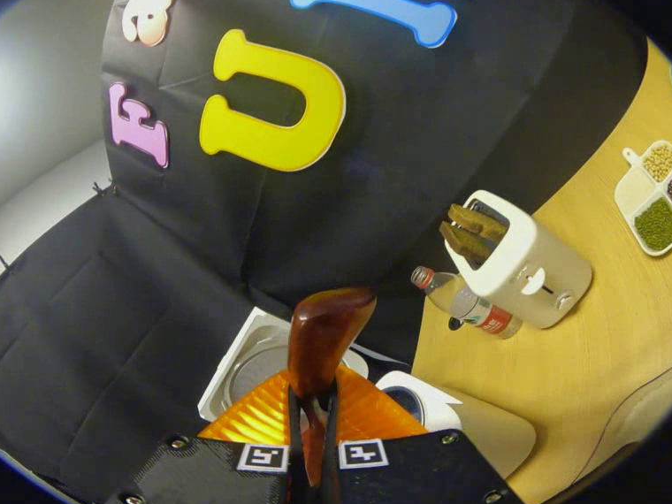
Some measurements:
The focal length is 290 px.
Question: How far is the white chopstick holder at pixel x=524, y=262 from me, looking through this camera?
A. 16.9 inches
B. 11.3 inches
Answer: B

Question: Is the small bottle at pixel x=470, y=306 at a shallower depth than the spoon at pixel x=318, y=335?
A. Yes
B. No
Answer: B

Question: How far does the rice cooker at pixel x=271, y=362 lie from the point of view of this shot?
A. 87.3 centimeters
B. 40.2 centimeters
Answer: B

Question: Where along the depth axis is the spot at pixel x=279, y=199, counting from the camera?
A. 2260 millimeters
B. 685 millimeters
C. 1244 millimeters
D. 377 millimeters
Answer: B

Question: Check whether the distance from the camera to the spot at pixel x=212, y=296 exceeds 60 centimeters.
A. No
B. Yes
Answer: B

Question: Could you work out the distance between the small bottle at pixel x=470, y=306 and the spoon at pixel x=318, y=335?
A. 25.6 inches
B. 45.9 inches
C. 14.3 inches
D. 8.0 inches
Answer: C

